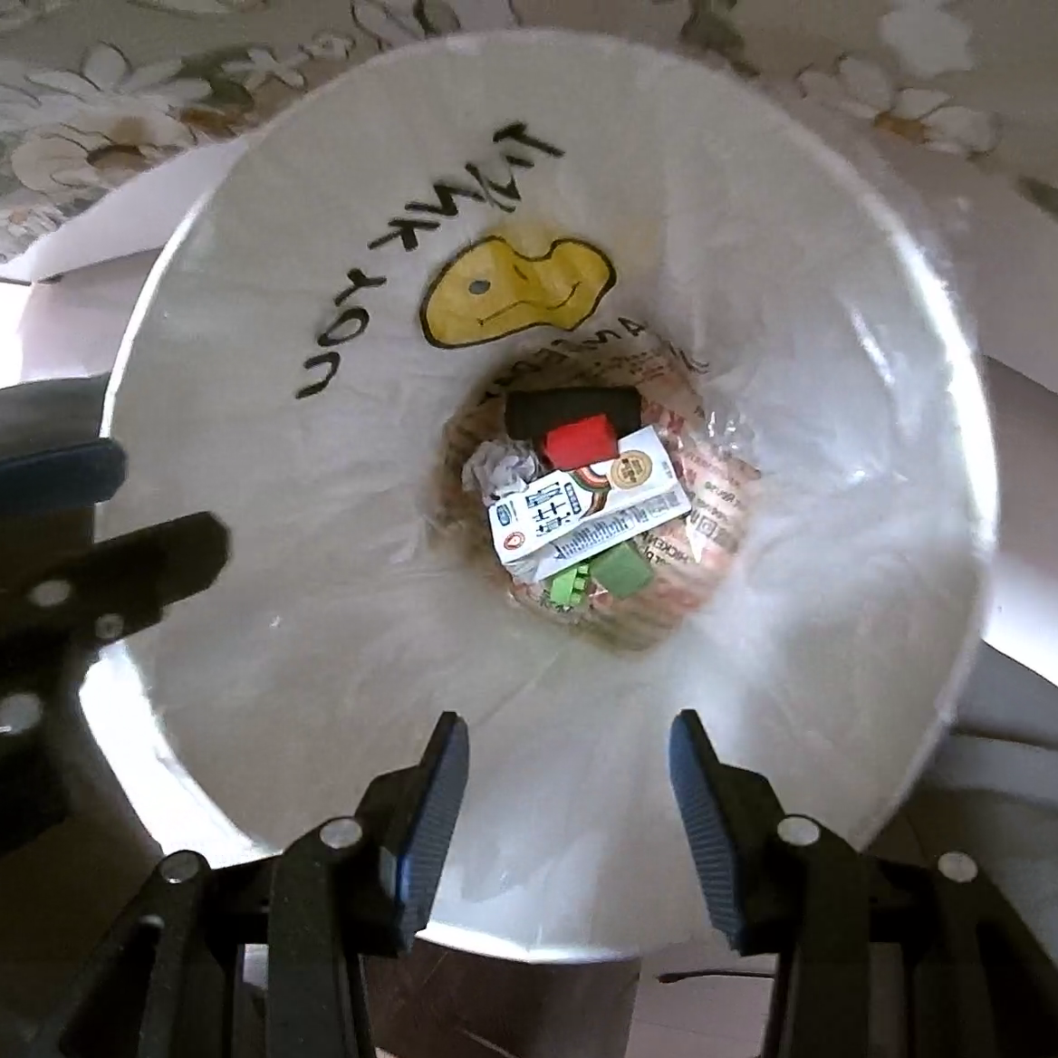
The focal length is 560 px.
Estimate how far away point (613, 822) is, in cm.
17.6
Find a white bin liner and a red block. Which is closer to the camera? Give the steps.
White bin liner: pixel (798, 299), depth: about 12.3 cm
Red block: pixel (579, 442), depth: about 33.3 cm
Compare the depths: 12.3 < 33.3
Answer: white bin liner
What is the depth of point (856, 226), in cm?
8.1
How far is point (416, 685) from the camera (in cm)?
25.8
